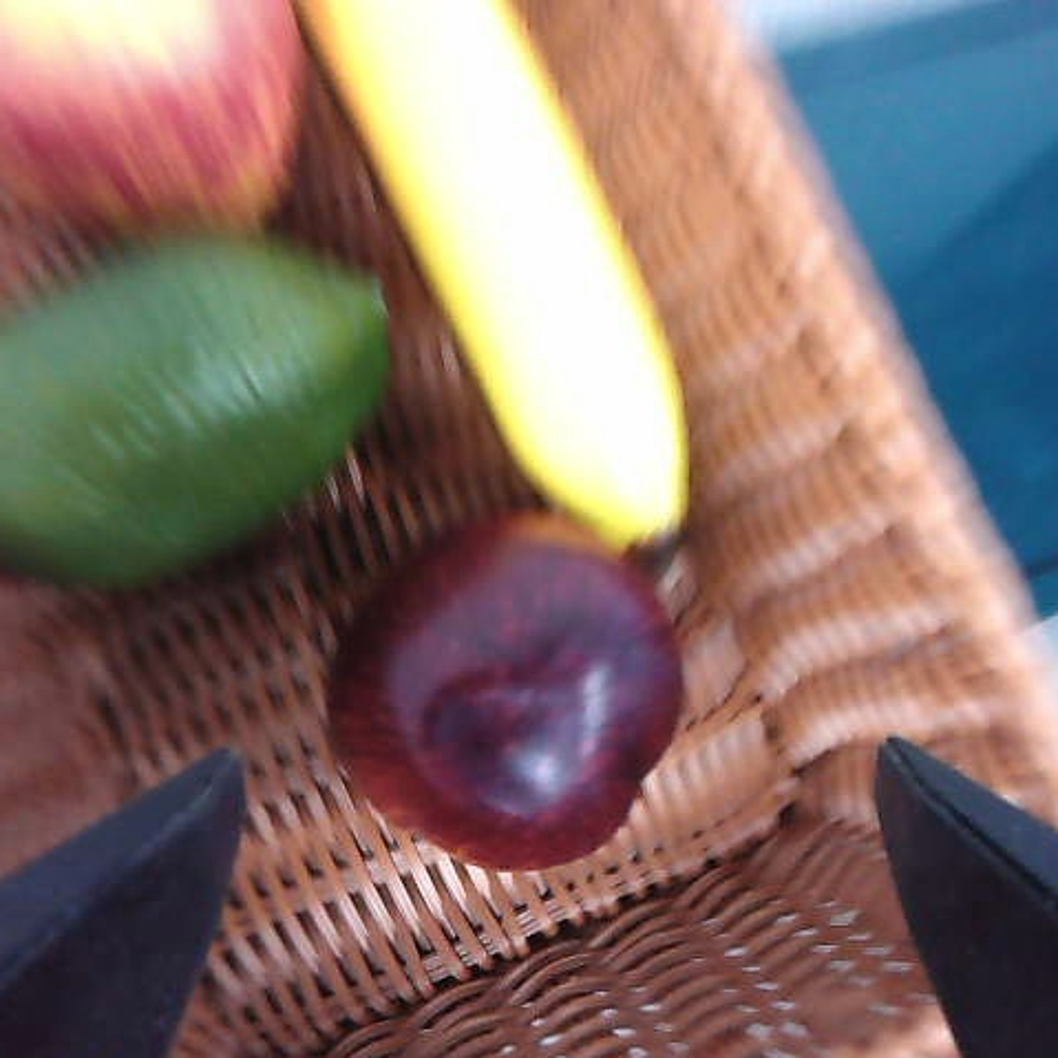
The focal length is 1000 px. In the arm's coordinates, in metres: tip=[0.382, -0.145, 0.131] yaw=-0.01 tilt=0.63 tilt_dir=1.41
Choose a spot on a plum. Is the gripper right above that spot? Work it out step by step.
Plum: pixel (509, 692)
Spot straight below the gripper: (546, 778)
Offset right in the image ≈ -0.006 m
Offset up in the image ≈ 0.013 m
Image right, in the arm's axes = (cos(yaw), sin(yaw)) = (cos(-0.01), sin(-0.01)) = (1.000, -0.010)
Image up, in the arm's axes = (-sin(yaw), cos(yaw)) = (0.010, 1.000)
Move = offset right × image right + offset up × image up = -0.006 × (1.000, -0.010) + 0.013 × (0.010, 1.000) = (-0.006, 0.013) m
Target = tip + move = (0.382, -0.145) + (-0.006, 0.013) = (0.376, -0.132) m
Distance to move = √((-0.006)² + 0.013²) = 0.014 m
Lined up (within 0.02 m)? 0.014 < 0.02, so yes
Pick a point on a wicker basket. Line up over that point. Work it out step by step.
Wicker basket: pixel (813, 555)
Spot straight below the gripper: (546, 778)
Offset right in the image ≈ 0.056 m
Offset up in the image ≈ 0.044 m
Image right, in the arm's axes = (cos(yaw), sin(yaw)) = (cos(-0.01), sin(-0.01)) = (1.000, -0.010)
Image up, in the arm's axes = (-sin(yaw), cos(yaw)) = (0.010, 1.000)
Move = offset right × image right + offset up × image up = 0.056 × (1.000, -0.010) + 0.044 × (0.010, 1.000) = (0.056, 0.043) m
Target = tip + move = (0.382, -0.145) + (0.056, 0.043) = (0.438, -0.102) m
Distance to move = √(0.056² + 0.043²) = 0.071 m
Already lined up (within 0.02 m)? 0.071 ≥ 0.02, so no
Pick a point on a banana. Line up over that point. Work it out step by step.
Banana: pixel (515, 246)
Spot straight below the gripper: (546, 778)
Offset right in the image ≈ -0.005 m
Offset up in the image ≈ 0.100 m
Image right, in the arm's axes = (cos(yaw), sin(yaw)) = (cos(-0.01), sin(-0.01)) = (1.000, -0.010)
Image up, in the arm's axes = (-sin(yaw), cos(yaw)) = (0.010, 1.000)
Move = offset right × image right + offset up × image up = -0.005 × (1.000, -0.010) + 0.100 × (0.010, 1.000) = (-0.004, 0.100) m
Target = tip + move = (0.382, -0.145) + (-0.004, 0.100) = (0.378, -0.045) m
Distance to move = √((-0.004)² + 0.100²) = 0.100 m
Already lined up (within 0.02 m)? 0.100 ≥ 0.02, so no
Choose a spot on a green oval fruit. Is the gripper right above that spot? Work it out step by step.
Green oval fruit: pixel (153, 407)
Spot straight below the gripper: (546, 778)
Offset right in the image ≈ -0.066 m
Offset up in the image ≈ 0.060 m
Image right, in the arm's axes = (cos(yaw), sin(yaw)) = (cos(-0.01), sin(-0.01)) = (1.000, -0.010)
Image up, in the arm's axes = (-sin(yaw), cos(yaw)) = (0.010, 1.000)
Move = offset right × image right + offset up × image up = -0.066 × (1.000, -0.010) + 0.060 × (0.010, 1.000) = (-0.065, 0.061) m
Target = tip + move = (0.382, -0.145) + (-0.065, 0.061) = (0.317, -0.084) m
Distance to move = √((-0.065)² + 0.061²) = 0.089 m
Lined up (within 0.02 m)? 0.089 ≥ 0.02, so no
